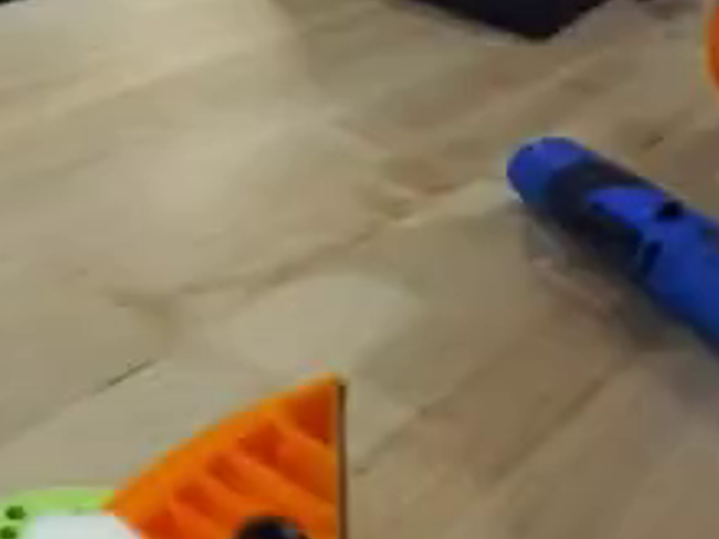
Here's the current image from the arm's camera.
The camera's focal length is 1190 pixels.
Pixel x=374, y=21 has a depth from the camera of 80.8cm.
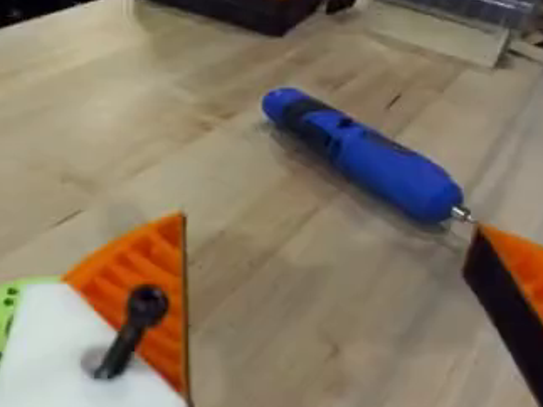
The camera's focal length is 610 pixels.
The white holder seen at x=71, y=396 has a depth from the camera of 14.1cm.
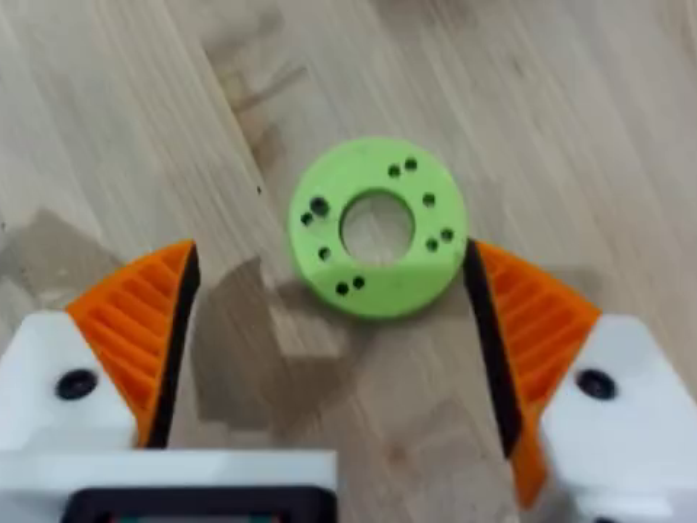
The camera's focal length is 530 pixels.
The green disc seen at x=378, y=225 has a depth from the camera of 27.4cm.
